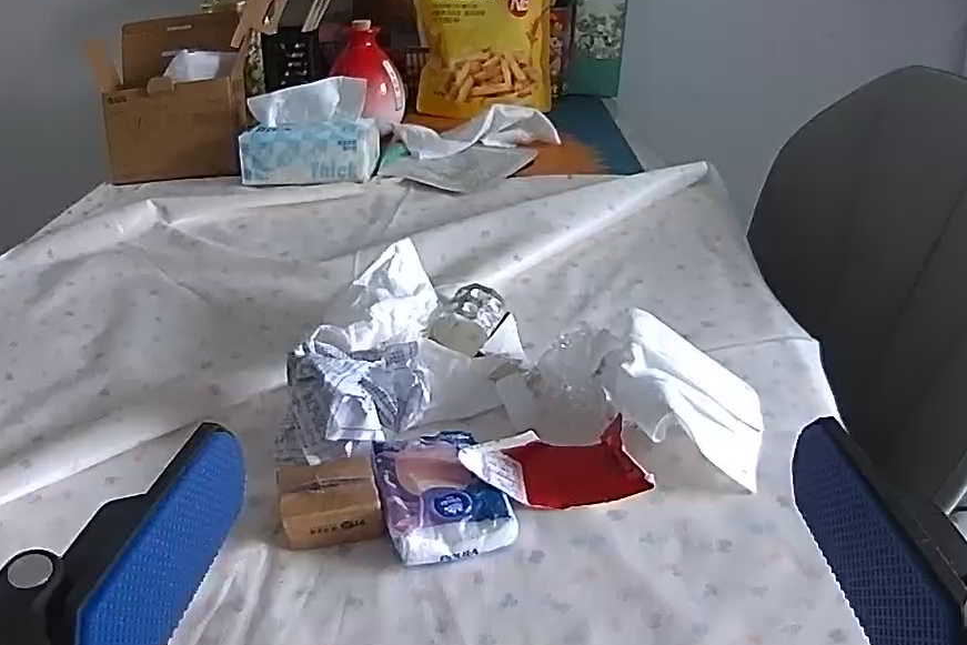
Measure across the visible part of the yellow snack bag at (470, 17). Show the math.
Real span ≈ 18.0 cm
Endpoints: (419, 17), (549, 17)
Apparent span = 549 - 419 = 130 px
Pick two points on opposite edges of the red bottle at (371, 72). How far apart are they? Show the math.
Real span ≈ 11.3 cm
Endpoints: (346, 42), (404, 111)
Apparent span = √((404 - 346)² + (111 - 42)²) = 90 px
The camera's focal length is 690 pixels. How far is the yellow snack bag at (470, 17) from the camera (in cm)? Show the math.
Depth = focal length × real span / apparent span = 690 × 18.0 / 130 = 95.5 cm
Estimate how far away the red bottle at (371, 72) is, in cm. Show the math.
Depth = focal length × real span / apparent span = 690 × 11.3 / 90 = 86.6 cm
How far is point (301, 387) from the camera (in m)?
0.33
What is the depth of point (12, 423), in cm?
33.0
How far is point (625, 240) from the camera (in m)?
0.60
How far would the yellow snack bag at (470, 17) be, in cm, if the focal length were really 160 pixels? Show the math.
Depth = focal length × real span / apparent span = 160 × 18.0 / 130 = 22.2 cm
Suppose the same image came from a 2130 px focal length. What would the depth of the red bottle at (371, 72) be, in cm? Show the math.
Depth = focal length × real span / apparent span = 2130 × 11.3 / 90 = 267.4 cm
